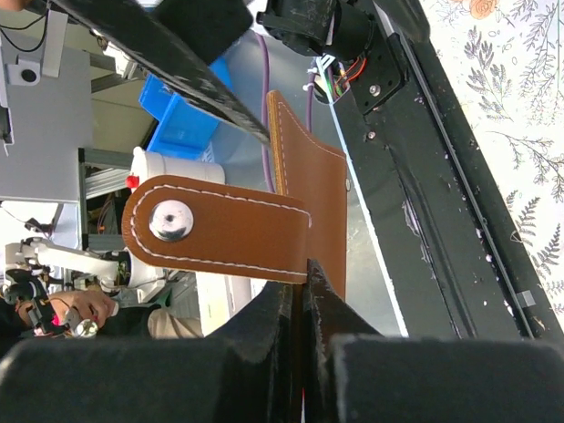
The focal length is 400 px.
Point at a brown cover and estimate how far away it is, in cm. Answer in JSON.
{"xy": [245, 240], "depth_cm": 9.9}
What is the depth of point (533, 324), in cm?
34.9
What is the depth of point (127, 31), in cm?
15.9
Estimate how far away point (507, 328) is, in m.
0.36
